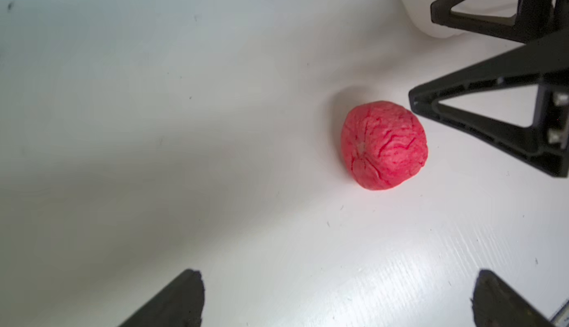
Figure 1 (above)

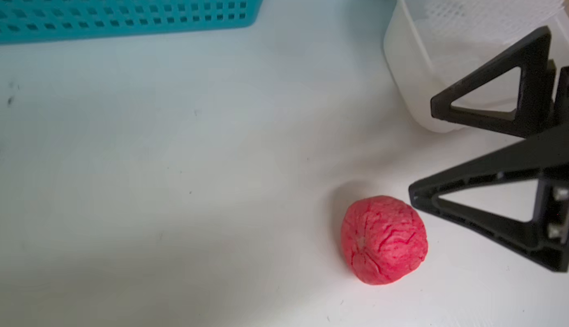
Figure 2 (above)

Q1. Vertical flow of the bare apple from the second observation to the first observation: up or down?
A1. up

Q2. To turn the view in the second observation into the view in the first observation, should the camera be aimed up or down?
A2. down

